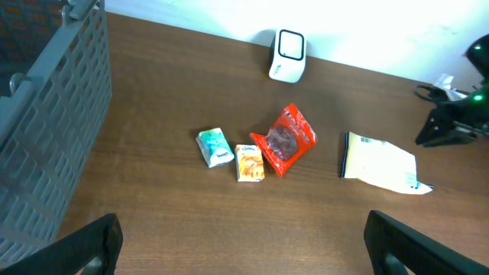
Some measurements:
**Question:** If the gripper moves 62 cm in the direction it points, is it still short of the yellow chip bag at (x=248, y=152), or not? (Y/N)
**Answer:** N

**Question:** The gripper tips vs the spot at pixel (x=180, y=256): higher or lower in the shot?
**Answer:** higher

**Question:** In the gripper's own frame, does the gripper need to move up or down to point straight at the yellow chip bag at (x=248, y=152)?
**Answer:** down

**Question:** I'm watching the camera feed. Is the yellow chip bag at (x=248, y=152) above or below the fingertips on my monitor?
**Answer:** above

